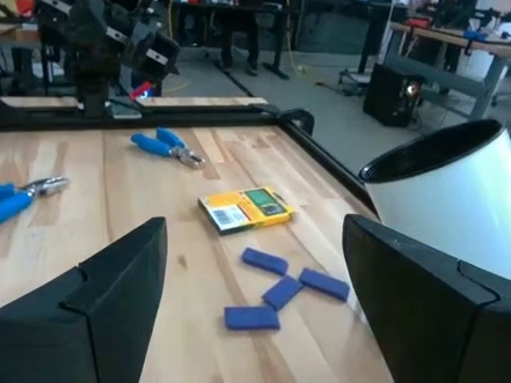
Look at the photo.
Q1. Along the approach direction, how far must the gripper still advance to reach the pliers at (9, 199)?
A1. Around 0.307 m.

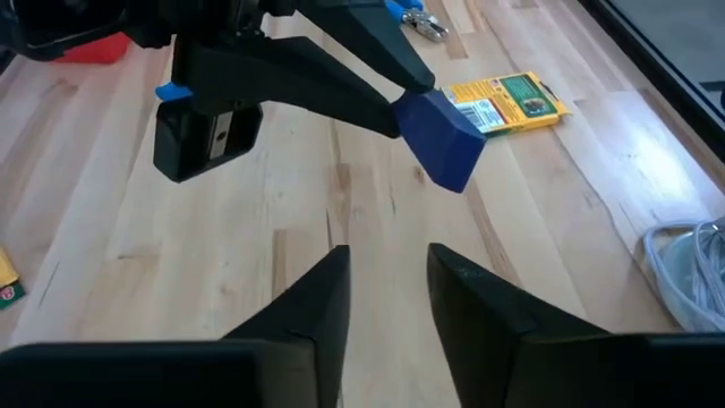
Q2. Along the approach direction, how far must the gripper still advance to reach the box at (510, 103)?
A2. Around 0.287 m.

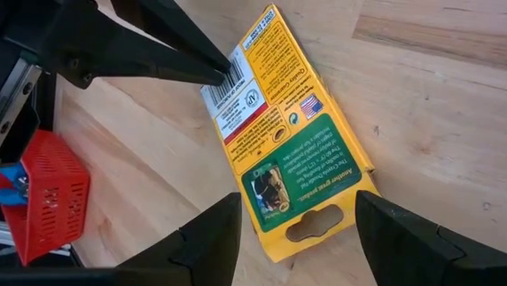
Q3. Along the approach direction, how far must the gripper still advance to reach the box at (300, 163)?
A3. Around 0.030 m.

